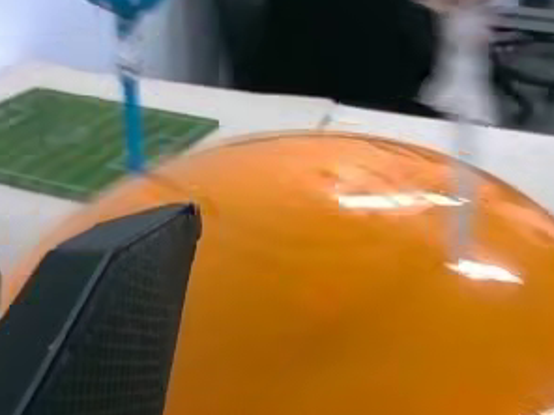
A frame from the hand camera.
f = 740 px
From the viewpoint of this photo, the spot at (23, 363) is 66mm away.
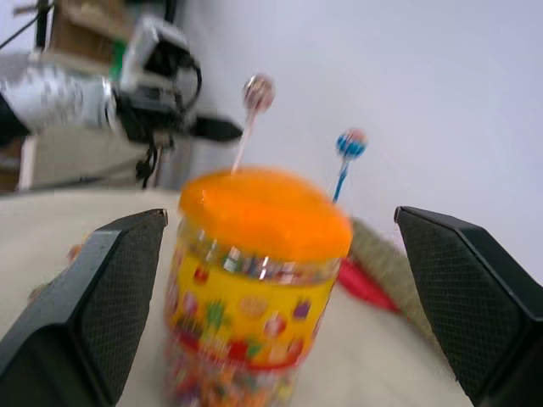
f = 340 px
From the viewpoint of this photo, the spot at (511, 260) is 65mm away.
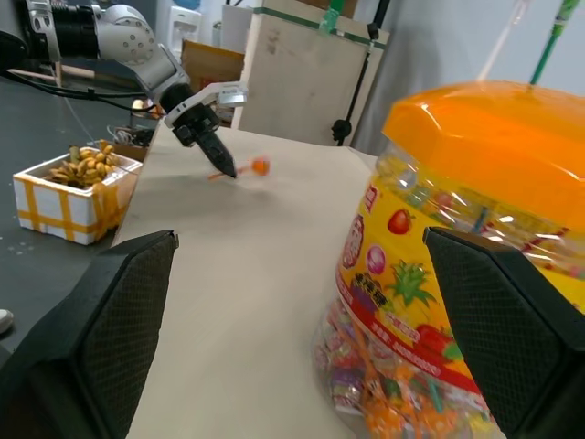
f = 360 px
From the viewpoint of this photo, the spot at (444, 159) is 151mm away.
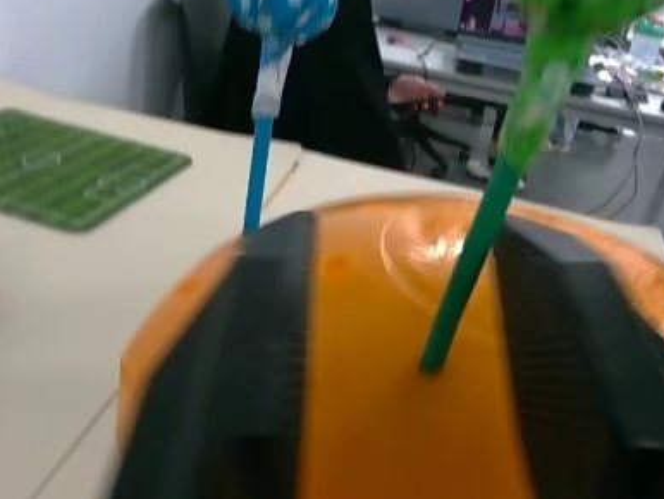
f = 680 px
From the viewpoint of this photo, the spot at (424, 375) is 112mm away.
